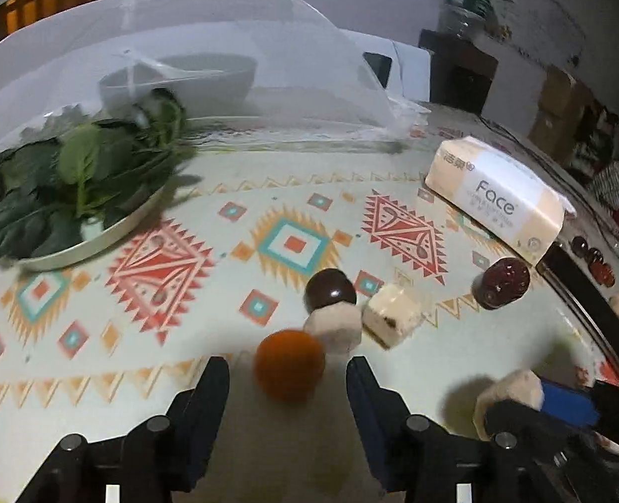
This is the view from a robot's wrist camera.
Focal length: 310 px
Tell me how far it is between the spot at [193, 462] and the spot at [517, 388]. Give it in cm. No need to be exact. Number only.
13
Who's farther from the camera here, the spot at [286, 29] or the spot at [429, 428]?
spot at [286, 29]
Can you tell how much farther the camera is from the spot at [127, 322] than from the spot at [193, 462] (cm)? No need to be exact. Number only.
8
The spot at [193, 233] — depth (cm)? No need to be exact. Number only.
20
